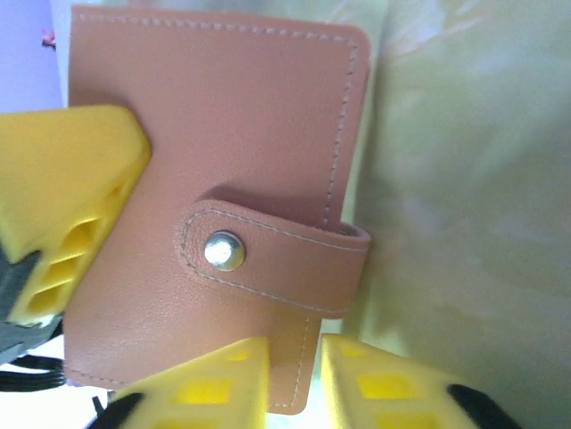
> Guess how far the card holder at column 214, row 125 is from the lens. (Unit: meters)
0.081
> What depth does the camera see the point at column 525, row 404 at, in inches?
2.5
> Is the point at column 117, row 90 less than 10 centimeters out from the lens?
yes
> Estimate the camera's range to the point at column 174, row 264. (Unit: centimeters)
9.2
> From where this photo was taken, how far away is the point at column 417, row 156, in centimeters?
7.5
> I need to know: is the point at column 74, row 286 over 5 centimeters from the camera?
yes
